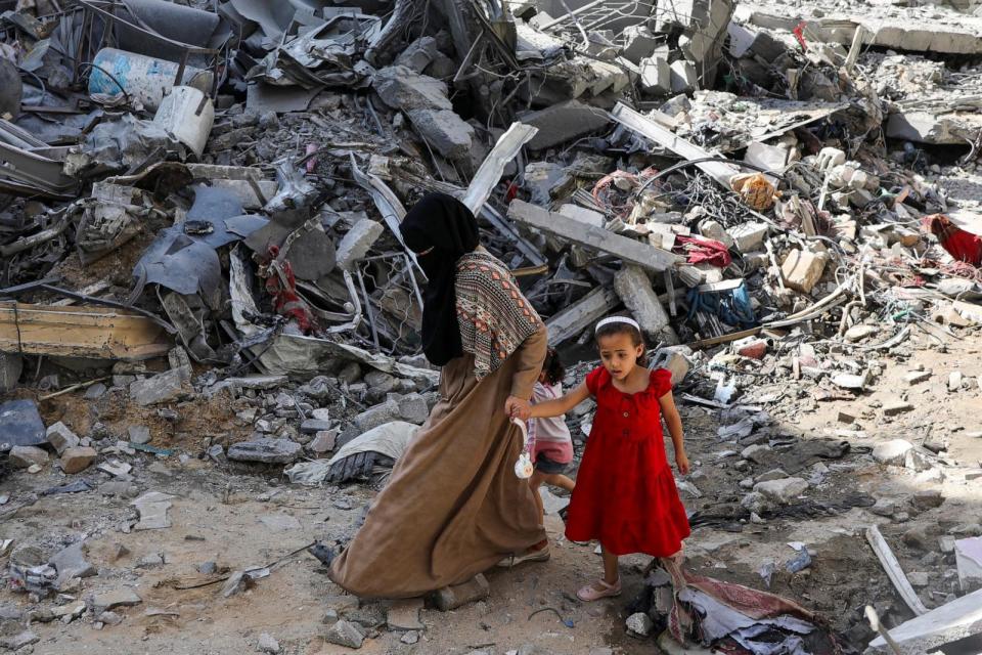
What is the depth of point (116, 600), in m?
3.545
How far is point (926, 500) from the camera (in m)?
4.285
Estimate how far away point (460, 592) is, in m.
3.535
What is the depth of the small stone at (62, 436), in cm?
515.6
